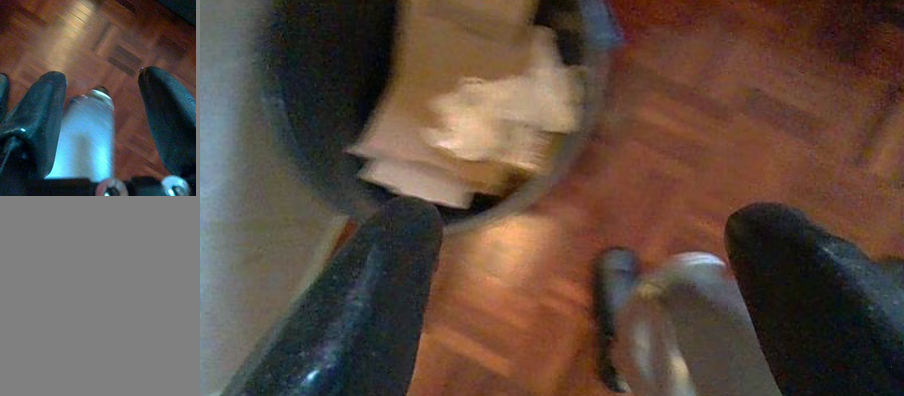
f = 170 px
Can you tell if the floor seen at x=106, y=36 is closer to the camera than pixel x=170, y=87? (Y/N) N.
Range to pixel x=21, y=16? Roughly is fine. Spell it out. Fifty-nine centimetres.
Tell me which of pixel x=162, y=98 and pixel x=100, y=14 sits nearer to the lens. Pixel x=162, y=98.
Distance of pixel x=34, y=59 from the lens? Roughly is fine. Spell it out. Sixty-two centimetres.
For the log: distance between pixel x=21, y=16 and the floor seen at x=106, y=36? Roughly is fine. Spell it out. Thirty-one centimetres.
In this photo, does pixel x=130, y=112 lie less than 30 centimetres from the point the shot was taken from? (Y/N) N.
What distance separates pixel x=149, y=55 from the camera? Roughly is fine. Spell it out. Sixty-two centimetres.
